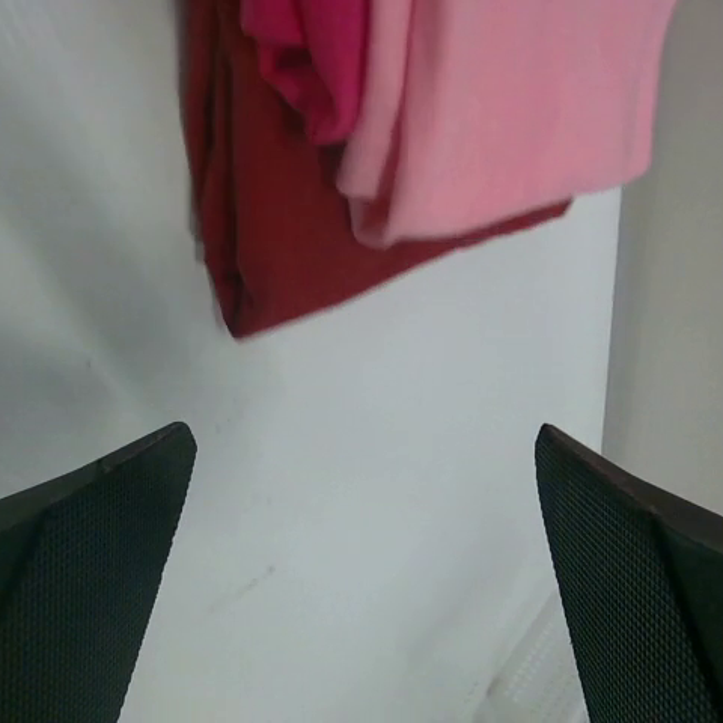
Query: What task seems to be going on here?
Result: The gripper seems to be handling or stacking folded cloth.
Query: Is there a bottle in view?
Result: No, there isn't one.
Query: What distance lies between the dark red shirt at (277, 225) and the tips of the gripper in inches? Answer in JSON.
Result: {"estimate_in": 3.4}
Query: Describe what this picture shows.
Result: Pink, magenta and dark red pieces of cloth lie overlapping on a whitish surface, with two dark textured gripper fingers at the lower corners.
